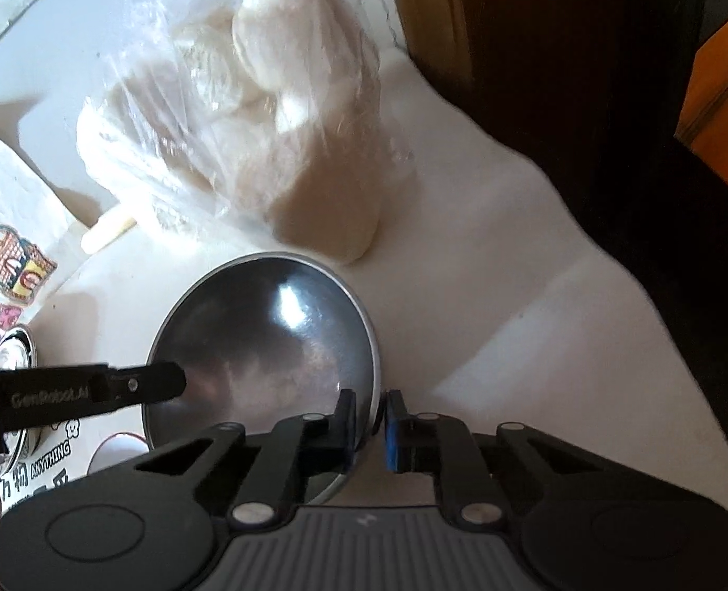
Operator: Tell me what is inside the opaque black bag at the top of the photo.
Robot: The bag is clear, not black; it holds pale, rounded lumps.
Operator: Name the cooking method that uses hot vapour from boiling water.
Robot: Steaming.
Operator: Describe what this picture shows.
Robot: A black gripper reaches over a shiny metal bowl on a pale-covered surface, with a clear plastic bag of whitish rounded items behind it.
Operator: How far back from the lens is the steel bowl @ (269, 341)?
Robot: 0.175 m
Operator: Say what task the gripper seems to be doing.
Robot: Apparently grasping or placing a metal bowl by its rim.
